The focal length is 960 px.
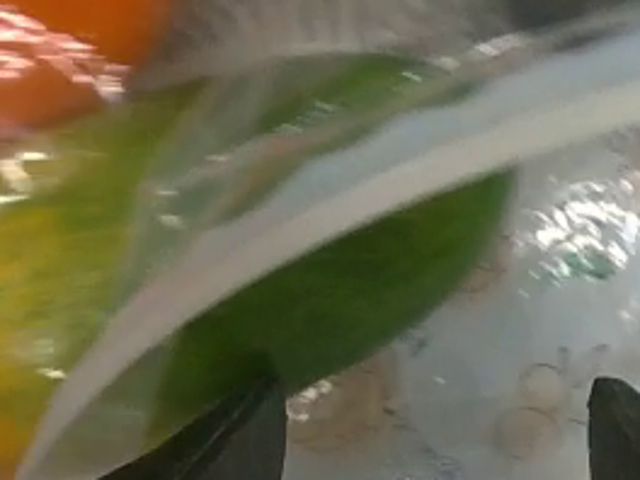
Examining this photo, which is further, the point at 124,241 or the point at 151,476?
the point at 124,241

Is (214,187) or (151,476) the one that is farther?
(214,187)

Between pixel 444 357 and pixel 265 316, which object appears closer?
pixel 265 316

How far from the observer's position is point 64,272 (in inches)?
5.64

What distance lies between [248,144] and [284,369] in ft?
0.126

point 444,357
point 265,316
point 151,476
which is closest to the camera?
point 151,476

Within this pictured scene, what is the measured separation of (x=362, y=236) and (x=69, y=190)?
0.143 feet

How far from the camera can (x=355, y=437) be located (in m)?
0.193

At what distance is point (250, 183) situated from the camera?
14.4cm

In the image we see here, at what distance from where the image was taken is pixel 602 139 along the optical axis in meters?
0.180

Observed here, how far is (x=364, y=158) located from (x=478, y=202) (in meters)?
0.027

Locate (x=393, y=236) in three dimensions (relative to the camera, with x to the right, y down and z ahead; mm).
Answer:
(12, 0, 152)

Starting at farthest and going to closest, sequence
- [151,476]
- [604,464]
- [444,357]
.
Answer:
1. [444,357]
2. [604,464]
3. [151,476]

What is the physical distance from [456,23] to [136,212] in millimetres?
76

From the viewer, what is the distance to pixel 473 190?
0.520 feet

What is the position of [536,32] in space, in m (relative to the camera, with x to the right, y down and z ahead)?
(0.042, -0.040, 0.180)

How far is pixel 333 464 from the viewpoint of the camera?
0.195 metres

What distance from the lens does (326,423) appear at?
19.5 centimetres

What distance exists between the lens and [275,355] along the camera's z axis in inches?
6.13

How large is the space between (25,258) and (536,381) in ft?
0.320

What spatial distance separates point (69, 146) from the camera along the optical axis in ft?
0.462

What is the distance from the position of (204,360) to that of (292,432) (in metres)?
0.051

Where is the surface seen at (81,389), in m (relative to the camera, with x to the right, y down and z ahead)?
(-0.035, 0.022, 0.145)
